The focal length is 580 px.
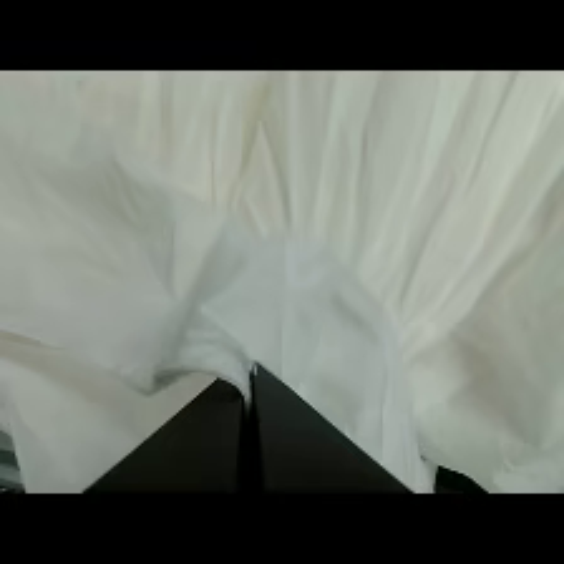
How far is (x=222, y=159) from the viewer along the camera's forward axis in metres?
0.295

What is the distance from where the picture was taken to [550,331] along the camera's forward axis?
11.05 inches

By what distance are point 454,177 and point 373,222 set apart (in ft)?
0.142

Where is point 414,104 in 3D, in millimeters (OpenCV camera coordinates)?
(80, -98, 272)

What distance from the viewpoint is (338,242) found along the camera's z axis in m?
0.288

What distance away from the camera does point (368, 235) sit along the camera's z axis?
0.958ft

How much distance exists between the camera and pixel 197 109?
29.4cm

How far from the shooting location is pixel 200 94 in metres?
0.293

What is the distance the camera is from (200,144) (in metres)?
0.295

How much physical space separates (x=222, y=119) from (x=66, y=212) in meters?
0.092

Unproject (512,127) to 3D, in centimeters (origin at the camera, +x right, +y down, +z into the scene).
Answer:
(12.7, -8.9, 27.6)

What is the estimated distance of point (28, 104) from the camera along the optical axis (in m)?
0.292

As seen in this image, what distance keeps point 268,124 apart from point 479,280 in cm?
13.5

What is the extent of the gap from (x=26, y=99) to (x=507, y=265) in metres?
0.257

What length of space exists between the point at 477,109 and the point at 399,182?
4.8 cm

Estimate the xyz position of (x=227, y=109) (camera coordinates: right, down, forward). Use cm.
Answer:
(-0.9, -10.3, 29.3)

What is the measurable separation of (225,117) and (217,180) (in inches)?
1.26

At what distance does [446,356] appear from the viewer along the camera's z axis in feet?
0.995
